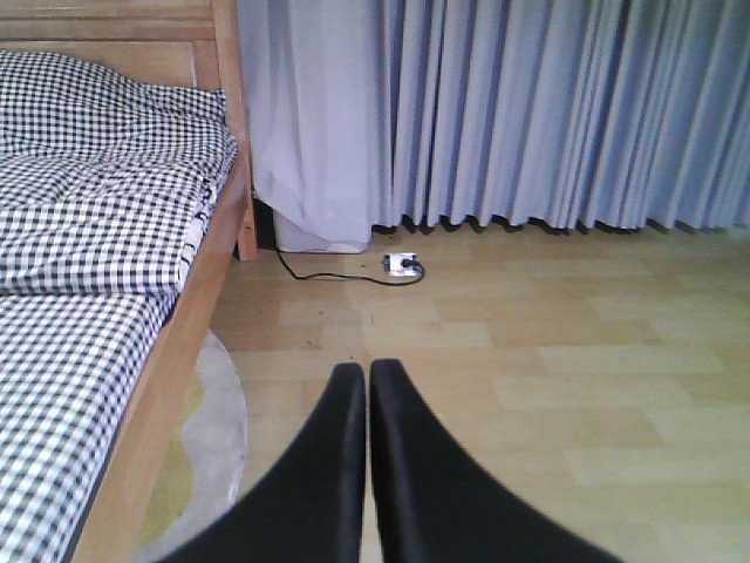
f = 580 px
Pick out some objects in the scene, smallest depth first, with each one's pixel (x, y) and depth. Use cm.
checkered bedsheet: [70, 366], 78.7 cm
checkered bedsheet: [109, 181], 117.6 cm
wooden bed: [183, 42], 169.2 cm
white curtain: [365, 114], 188.8 cm
white power strip: [393, 263], 200.6 cm

